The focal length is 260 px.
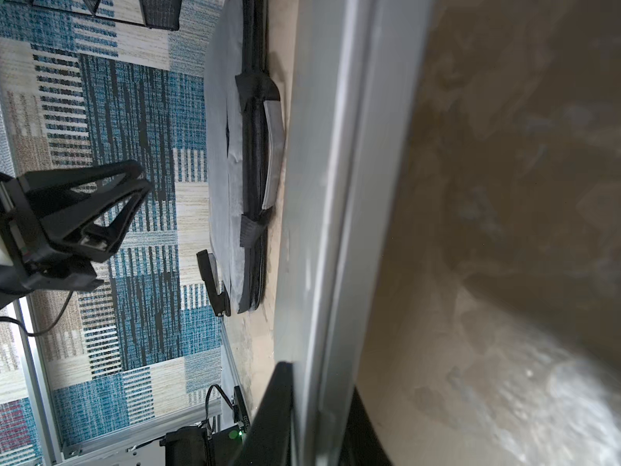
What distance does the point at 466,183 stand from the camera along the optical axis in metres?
0.106

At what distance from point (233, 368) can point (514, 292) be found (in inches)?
25.53

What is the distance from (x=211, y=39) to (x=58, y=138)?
1.157ft

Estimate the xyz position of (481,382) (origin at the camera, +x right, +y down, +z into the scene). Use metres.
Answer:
(0.069, 0.057, 0.106)

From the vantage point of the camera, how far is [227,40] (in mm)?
341

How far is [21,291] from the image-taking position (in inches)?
9.13

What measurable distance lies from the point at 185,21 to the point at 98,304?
62.4cm

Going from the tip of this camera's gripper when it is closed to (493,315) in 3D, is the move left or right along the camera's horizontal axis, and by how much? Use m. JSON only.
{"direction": "right", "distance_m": 0.069}

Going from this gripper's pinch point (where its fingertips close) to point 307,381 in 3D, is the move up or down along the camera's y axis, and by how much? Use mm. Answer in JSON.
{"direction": "up", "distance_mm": 21}

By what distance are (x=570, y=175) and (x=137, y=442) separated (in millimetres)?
1057

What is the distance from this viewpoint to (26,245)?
20.5 cm

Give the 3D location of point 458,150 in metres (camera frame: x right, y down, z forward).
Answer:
(0.061, -0.032, 0.108)

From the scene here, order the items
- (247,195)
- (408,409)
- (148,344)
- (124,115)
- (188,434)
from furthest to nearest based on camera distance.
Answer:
(148,344) → (124,115) → (188,434) → (247,195) → (408,409)

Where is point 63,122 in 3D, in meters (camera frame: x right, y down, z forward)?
(-0.475, -0.198, 0.501)

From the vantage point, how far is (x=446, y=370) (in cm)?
12.0

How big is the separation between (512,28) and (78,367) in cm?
93.3

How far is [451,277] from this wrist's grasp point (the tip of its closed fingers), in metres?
0.072

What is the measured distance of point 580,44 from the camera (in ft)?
0.243

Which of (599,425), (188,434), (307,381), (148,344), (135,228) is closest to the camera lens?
(307,381)

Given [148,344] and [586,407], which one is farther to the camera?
[148,344]

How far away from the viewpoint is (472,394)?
0.110 m

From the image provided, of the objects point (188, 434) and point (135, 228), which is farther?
point (135, 228)

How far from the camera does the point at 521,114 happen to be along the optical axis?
88 mm

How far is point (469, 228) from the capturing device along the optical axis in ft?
0.347

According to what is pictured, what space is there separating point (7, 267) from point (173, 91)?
18.52 inches

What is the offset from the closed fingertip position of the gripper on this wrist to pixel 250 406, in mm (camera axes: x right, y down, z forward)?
(-115, 256, 401)

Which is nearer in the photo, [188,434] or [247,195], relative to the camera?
[247,195]
